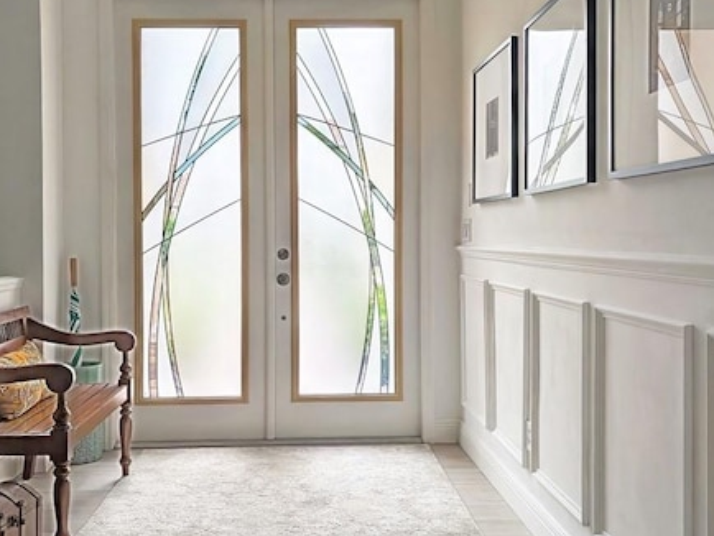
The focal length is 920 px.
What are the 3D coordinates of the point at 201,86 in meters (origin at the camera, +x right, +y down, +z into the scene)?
(-0.81, -0.95, 4.80)

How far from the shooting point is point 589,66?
2793 millimetres

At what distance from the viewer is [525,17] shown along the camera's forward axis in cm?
359

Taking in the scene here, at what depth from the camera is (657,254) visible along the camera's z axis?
230 cm

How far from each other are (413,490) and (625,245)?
1790 millimetres

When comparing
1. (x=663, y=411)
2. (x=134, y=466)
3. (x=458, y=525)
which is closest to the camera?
(x=663, y=411)

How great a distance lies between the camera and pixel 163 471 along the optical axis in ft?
13.9

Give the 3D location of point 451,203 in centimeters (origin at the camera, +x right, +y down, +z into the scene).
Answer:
(50, -34, 490)

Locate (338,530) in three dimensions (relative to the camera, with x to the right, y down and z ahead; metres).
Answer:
(-0.07, 0.96, 3.37)

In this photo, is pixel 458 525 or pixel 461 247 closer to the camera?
pixel 458 525

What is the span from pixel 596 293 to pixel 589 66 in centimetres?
68

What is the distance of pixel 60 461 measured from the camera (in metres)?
3.09

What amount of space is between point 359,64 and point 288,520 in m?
2.48

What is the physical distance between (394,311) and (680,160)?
2.87 metres

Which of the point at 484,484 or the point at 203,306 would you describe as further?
the point at 203,306

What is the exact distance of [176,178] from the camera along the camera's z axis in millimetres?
4800

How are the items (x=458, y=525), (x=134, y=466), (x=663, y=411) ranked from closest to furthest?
(x=663, y=411) → (x=458, y=525) → (x=134, y=466)

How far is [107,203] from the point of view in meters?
4.71

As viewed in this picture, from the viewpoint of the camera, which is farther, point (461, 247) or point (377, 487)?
point (461, 247)

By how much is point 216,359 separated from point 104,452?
0.74 m

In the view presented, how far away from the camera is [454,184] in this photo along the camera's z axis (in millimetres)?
4897

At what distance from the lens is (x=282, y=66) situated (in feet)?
15.9

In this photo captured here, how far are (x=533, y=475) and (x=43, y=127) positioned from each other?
2721 mm
